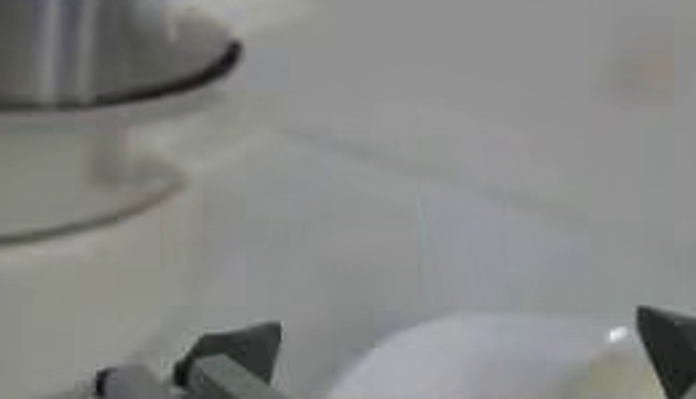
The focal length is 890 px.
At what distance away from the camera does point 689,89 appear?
2.120 feet

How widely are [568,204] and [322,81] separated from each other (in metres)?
0.229

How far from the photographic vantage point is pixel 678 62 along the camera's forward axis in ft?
2.113

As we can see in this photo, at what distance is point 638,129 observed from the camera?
668 millimetres

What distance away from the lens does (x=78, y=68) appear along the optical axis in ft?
1.111

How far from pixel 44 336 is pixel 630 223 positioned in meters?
0.472

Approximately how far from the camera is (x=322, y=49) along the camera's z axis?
29.04 inches

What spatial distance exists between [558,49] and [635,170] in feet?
0.369

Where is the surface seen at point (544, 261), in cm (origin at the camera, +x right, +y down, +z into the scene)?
(15.9, 4.9, 70.5)

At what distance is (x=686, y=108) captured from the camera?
0.650 m

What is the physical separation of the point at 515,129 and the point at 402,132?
95mm

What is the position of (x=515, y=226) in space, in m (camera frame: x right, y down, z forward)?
(0.138, 0.021, 0.719)

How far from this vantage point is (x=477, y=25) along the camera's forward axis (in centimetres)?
68.9

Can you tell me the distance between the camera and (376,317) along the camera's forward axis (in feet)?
1.769

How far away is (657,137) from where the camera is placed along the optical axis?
2.179 feet

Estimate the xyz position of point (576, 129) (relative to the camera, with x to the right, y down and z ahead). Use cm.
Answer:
(18.2, -5.5, 68.4)

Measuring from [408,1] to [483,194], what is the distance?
0.169m
